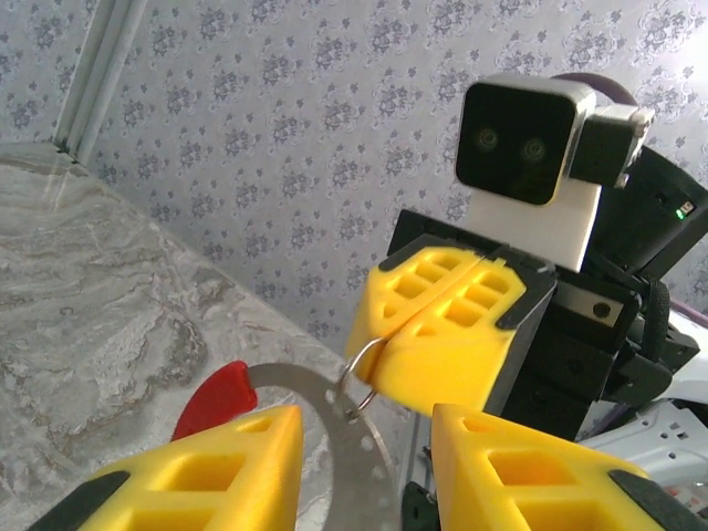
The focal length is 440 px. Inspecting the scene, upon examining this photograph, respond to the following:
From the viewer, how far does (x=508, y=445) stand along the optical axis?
0.071 m

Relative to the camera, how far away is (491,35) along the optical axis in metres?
0.583

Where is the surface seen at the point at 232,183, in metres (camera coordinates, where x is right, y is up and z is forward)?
(-0.212, 0.139, 0.727)

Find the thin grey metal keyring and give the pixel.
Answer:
[299,384]

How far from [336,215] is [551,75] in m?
0.366

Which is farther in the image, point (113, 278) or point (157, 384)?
point (113, 278)

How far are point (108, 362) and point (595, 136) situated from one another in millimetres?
482

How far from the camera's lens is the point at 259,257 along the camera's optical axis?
0.760 metres

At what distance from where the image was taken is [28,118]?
65.9cm

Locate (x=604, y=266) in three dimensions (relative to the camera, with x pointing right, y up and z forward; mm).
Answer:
(126, 0, 221)

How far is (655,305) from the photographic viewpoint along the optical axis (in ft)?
0.734

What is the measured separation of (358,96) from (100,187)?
42.7cm

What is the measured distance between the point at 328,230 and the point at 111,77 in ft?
1.424

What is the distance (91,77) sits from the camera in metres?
0.691

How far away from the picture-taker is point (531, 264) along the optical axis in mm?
156

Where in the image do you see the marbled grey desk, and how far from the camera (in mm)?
[100, 310], 495 mm

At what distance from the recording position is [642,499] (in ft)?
0.186

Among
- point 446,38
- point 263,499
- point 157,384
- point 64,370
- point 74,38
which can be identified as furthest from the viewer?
point 74,38

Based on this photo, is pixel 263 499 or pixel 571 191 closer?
pixel 263 499
